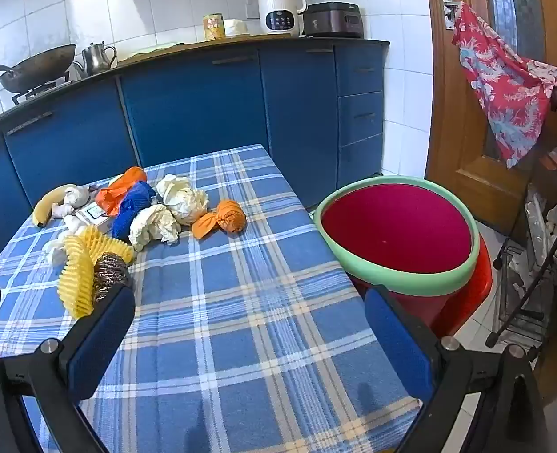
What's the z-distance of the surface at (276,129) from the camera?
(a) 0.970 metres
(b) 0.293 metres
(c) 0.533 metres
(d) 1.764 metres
(a) 0.970 metres
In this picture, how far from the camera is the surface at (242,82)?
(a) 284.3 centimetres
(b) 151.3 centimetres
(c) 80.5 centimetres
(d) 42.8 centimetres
(c) 80.5 centimetres
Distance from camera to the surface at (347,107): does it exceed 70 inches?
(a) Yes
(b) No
(b) No
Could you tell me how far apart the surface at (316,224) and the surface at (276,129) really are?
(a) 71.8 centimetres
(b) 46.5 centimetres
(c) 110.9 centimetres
(a) 71.8 centimetres
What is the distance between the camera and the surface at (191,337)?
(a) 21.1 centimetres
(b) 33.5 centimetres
(a) 21.1 centimetres
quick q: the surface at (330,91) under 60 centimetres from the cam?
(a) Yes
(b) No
(b) No
